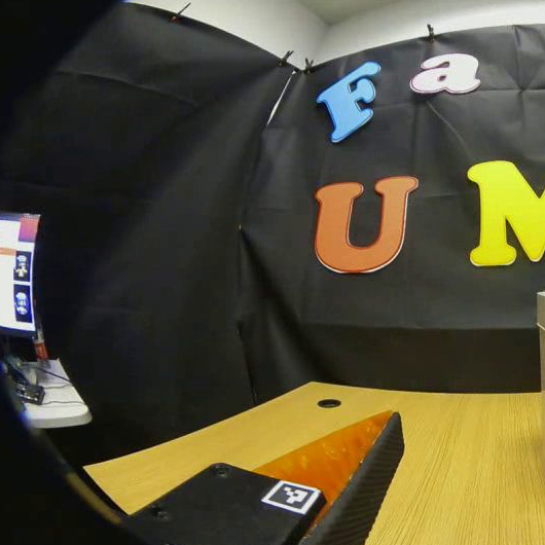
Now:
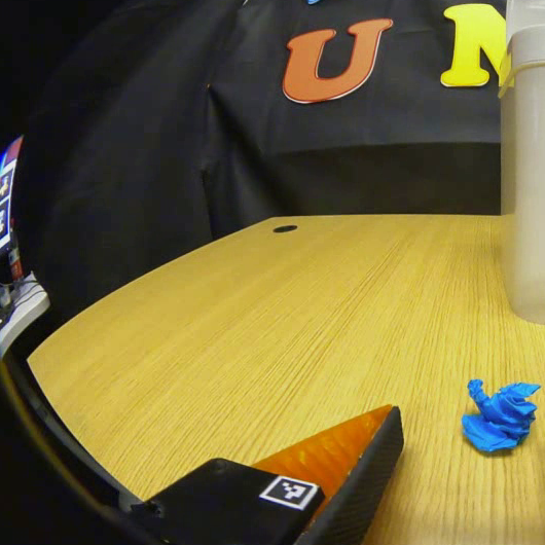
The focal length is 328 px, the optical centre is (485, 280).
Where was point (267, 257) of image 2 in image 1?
hidden
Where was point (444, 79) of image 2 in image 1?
[473, 258]
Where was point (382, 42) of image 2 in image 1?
[409, 207]
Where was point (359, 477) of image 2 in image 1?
on the gripper
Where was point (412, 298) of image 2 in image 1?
[472, 504]
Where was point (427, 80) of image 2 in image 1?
[457, 258]
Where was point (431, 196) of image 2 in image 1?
[468, 375]
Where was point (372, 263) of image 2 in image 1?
[427, 462]
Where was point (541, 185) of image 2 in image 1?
out of view
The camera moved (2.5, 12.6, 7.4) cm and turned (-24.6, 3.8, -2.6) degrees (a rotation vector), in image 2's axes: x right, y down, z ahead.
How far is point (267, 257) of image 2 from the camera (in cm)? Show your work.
Same point in image 1: hidden, so can't triangulate
Depth by eye ≈ 41.5 cm
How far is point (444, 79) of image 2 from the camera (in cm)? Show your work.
Same point in image 1: (473, 258)
Lens distortion: too large to triangulate
Depth by eye ≈ 59.6 cm
